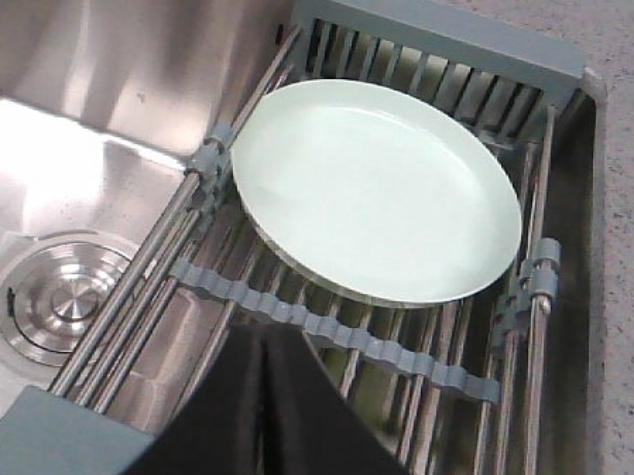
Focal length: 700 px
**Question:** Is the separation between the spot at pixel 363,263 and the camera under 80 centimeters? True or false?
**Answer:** True.

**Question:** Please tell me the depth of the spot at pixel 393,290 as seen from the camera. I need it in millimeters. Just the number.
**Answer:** 377

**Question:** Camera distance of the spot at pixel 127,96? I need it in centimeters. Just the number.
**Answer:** 56.3

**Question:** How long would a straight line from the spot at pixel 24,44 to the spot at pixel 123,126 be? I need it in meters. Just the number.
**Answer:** 0.102

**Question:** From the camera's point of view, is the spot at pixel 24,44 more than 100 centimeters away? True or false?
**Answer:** False.

